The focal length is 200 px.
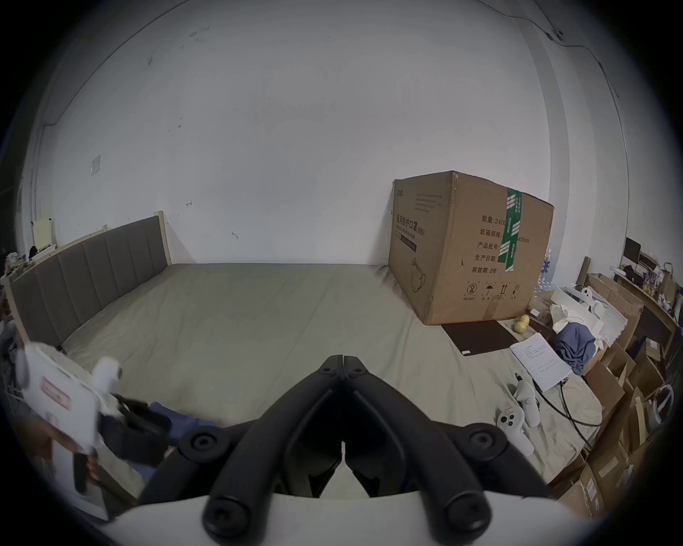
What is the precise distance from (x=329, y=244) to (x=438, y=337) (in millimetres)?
786

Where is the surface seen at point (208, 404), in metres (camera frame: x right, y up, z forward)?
(-0.284, -0.282, 0.314)

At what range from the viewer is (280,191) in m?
1.03

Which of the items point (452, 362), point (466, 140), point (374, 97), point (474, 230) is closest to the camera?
point (452, 362)

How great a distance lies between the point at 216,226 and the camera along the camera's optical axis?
1.08m

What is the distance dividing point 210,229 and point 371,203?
0.99 metres

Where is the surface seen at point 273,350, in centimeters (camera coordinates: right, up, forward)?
(-18.5, -20.8, 50.5)

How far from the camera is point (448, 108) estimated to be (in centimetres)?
83.2

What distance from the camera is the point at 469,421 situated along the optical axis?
0.960 feet

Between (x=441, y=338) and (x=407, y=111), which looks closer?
(x=441, y=338)

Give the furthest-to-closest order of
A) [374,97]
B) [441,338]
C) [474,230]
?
[374,97] → [441,338] → [474,230]

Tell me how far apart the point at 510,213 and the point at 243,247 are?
1315 mm

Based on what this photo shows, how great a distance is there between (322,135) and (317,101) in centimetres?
21.3

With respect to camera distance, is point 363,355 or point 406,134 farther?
point 406,134

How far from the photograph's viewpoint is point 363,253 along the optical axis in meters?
1.19

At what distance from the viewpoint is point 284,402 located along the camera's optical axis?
68 millimetres

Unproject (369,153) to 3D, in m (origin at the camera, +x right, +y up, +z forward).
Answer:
(0.152, 0.649, 0.964)

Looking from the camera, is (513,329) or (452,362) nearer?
(452,362)

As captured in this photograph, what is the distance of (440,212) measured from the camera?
54.8 centimetres

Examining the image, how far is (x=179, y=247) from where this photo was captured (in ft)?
3.61

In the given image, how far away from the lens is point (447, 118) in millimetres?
860

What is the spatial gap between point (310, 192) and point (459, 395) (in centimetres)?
108.5

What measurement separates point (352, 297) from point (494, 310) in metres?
0.57
